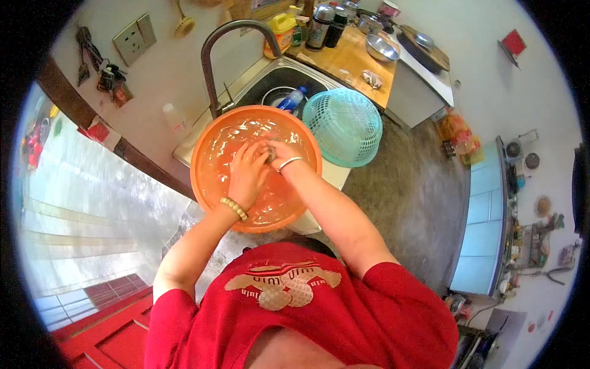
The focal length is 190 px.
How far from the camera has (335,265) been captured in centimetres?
29.8

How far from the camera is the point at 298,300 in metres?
0.226

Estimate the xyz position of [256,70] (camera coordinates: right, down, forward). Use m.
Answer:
(-0.196, -0.530, 0.688)

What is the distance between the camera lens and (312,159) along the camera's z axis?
1.818 feet

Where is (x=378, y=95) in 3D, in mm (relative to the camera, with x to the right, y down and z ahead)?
(391, -477, 798)

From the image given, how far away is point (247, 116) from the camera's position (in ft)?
1.753

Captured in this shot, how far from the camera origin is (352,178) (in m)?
1.534

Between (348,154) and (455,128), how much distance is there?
2370mm

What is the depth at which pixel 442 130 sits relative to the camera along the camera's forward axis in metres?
1.844

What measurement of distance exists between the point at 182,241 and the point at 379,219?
4.921 ft

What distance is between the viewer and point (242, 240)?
3.950 ft

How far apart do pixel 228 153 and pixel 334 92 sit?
433mm

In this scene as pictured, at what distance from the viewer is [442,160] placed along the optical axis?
71.21 inches

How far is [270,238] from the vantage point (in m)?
1.246

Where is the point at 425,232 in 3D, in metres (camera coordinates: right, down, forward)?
(1.228, 0.408, 1.533)
